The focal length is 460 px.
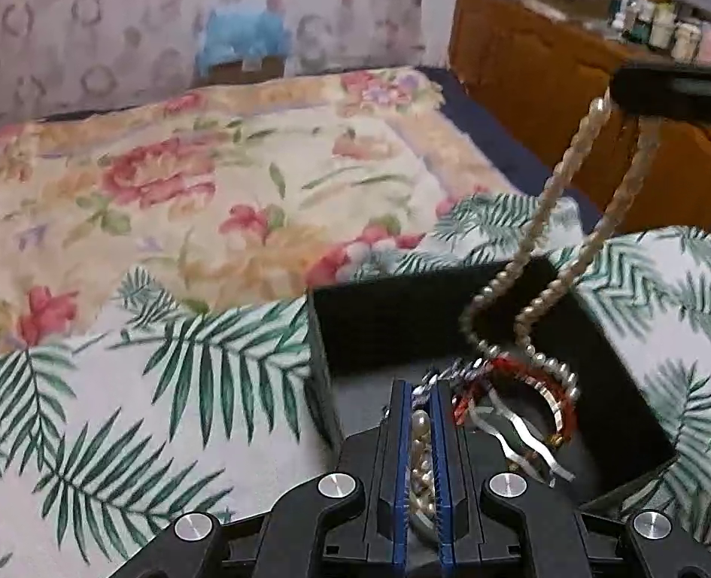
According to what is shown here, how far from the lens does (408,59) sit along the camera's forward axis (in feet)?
6.406

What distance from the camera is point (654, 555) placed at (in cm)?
5.3

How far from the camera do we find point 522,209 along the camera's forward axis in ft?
2.187

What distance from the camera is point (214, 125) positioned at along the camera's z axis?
3.493ft

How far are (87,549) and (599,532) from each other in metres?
0.211

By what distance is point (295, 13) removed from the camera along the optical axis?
5.585 feet

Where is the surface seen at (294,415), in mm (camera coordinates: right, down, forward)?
(-31, 62, 224)

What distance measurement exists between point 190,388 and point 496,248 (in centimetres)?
50.9

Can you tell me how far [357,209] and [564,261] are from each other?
0.551 metres

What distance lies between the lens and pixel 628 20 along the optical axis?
52.04 inches

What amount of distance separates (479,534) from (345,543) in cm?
2.3

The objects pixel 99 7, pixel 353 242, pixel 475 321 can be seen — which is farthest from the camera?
pixel 99 7

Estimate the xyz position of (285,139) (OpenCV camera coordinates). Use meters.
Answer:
(-0.167, -0.340, 1.021)

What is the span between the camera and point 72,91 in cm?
155.6

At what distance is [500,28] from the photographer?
164.3 centimetres

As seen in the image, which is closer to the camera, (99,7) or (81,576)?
(81,576)

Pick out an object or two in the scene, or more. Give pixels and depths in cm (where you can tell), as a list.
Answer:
- wooden dresser (573, 69): 134.3 cm
- black open box (363, 325): 22.3 cm
- floral blanket (212, 174): 91.0 cm
- palm-leaf cloth (122, 430): 21.0 cm
- pearl necklace (551, 193)

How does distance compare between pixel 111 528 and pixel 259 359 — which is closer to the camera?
pixel 111 528
